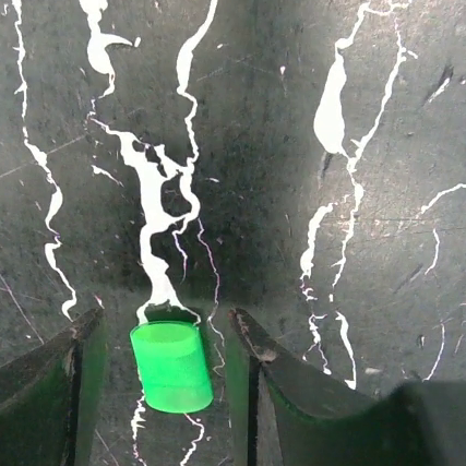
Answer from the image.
How far does the green cap sit from the gripper fingertips, in cm?
Right now, the green cap is 1.7cm from the gripper tips.

